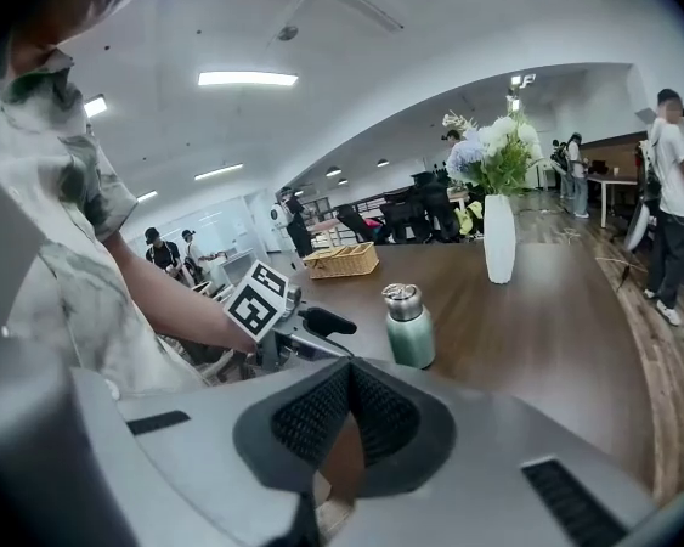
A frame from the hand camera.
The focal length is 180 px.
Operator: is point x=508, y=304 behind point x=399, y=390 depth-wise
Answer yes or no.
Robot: Yes.
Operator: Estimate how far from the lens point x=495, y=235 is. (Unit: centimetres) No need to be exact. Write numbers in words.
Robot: Thirty-three centimetres.
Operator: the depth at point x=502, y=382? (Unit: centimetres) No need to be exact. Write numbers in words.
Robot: Eighteen centimetres.
